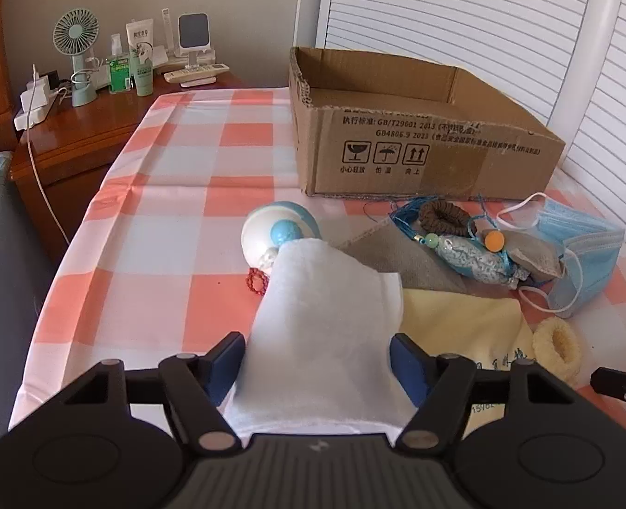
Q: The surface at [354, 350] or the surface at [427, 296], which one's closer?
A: surface at [354, 350]
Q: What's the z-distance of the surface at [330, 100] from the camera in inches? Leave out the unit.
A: 16.2
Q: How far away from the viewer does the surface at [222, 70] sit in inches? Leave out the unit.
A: 24.7
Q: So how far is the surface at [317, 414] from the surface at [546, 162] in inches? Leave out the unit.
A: 12.1
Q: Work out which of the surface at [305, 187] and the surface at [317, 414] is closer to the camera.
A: surface at [317, 414]
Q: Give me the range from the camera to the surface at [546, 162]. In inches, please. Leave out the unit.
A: 10.6
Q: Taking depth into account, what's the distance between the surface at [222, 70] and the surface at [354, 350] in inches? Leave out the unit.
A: 26.8
